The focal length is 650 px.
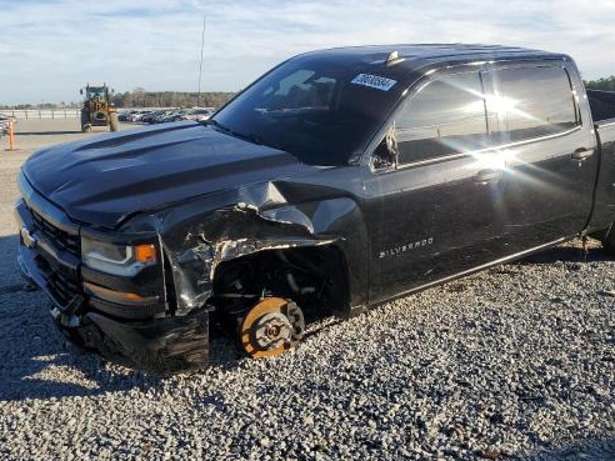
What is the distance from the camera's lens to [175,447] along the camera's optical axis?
3036 mm

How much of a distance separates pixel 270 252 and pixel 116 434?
1225 millimetres

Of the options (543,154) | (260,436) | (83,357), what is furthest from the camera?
(543,154)

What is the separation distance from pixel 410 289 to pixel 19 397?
91.7 inches

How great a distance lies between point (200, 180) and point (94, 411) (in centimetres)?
129

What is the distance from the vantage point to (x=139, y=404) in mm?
3455

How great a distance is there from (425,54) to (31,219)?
9.46 ft

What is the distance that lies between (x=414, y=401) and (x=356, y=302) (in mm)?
766

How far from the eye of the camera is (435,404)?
130 inches

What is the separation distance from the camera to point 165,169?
3.63m

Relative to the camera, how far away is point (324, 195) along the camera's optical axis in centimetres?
368

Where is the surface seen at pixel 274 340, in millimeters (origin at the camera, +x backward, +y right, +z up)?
(-3809, -189, -635)

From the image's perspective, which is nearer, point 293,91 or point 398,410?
point 398,410

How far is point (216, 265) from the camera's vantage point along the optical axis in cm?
341

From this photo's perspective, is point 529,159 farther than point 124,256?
Yes

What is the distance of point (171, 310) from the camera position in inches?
129

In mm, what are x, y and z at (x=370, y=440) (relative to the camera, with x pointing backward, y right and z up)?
(-3026, 293, -968)

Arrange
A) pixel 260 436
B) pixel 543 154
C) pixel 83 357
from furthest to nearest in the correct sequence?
1. pixel 543 154
2. pixel 83 357
3. pixel 260 436

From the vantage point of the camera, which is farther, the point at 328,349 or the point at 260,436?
the point at 328,349

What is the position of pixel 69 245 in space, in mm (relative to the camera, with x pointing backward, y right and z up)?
(-3477, -1239, -76)

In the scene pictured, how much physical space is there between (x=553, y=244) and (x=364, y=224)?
2.04 metres

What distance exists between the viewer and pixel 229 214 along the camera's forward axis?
3.35 meters

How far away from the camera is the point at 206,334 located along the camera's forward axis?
339cm
